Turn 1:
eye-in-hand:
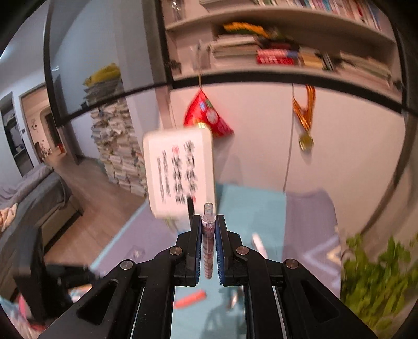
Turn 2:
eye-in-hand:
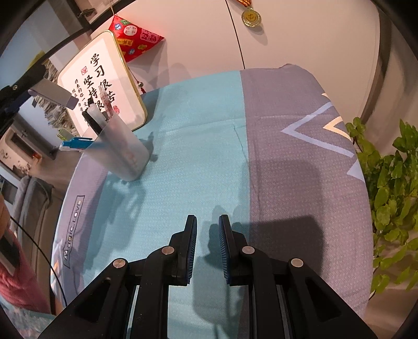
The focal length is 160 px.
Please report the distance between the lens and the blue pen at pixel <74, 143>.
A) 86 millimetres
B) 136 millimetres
B
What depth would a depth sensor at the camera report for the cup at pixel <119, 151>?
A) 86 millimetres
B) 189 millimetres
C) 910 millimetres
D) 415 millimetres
B
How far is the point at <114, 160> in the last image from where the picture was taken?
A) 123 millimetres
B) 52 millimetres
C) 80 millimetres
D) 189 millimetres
D
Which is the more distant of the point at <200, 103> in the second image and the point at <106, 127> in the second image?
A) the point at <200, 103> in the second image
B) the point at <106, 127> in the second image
A
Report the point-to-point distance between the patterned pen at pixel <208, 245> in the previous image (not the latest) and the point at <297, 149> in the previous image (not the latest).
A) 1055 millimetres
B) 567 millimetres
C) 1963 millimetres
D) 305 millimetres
B
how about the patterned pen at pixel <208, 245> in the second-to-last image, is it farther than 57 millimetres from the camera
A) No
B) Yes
B
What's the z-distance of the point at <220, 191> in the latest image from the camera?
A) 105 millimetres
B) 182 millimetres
B
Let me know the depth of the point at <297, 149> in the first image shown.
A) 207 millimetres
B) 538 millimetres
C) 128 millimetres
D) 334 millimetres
B
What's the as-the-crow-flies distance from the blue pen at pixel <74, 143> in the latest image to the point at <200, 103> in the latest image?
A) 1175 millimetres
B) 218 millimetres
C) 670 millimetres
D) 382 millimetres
B
